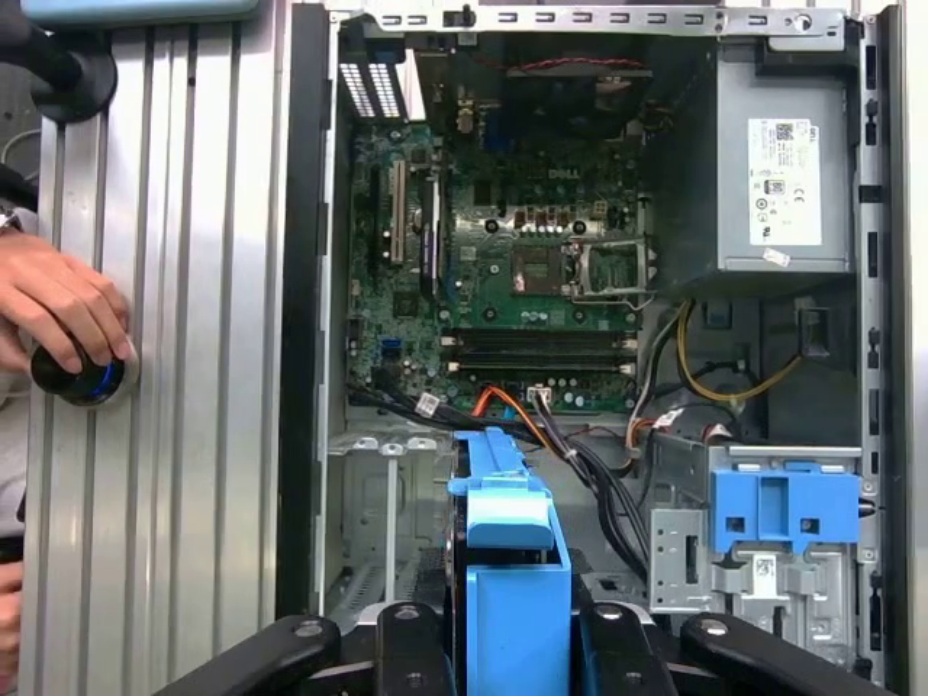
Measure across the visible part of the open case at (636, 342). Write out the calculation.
Actual size ~ 34.9 cm
Opposite edges: (284, 337), (889, 346)
Size in pixels = sqrt((889 - 284)**2 + (346 - 337)**2) = 605 px
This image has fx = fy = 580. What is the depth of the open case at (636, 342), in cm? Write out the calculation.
Distance from the camera = focal length * actual size / size in pixels = 580 * 34.9 / 605 = 33.5 cm
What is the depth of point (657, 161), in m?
0.461
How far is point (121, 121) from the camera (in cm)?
52.1
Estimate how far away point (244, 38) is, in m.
0.521
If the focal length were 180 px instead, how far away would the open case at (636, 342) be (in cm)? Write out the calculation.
Distance from the camera = focal length * actual size / size in pixels = 180 * 34.9 / 605 = 10.4 cm
